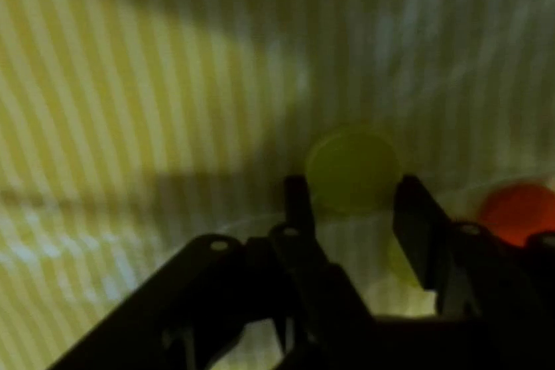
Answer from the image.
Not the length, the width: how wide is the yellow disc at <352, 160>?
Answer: roughly 1.2 inches
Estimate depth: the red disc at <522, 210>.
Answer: roughly 6.5 inches
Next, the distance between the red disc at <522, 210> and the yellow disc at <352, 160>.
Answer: roughly 2.4 inches
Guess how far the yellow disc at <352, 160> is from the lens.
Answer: roughly 6.2 inches
